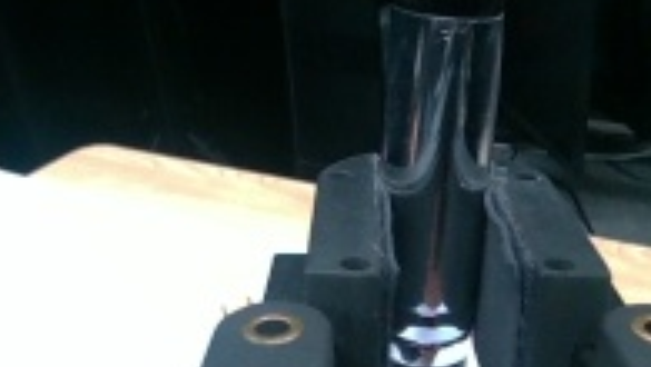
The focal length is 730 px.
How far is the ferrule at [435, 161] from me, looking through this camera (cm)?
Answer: roughly 8.9 cm
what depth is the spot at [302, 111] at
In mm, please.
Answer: roughly 1486 mm
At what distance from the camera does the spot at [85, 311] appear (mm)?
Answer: roughly 394 mm
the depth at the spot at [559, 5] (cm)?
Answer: roughly 146.4 cm
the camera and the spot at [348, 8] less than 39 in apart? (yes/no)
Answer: no
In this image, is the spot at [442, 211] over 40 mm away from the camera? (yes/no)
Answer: yes
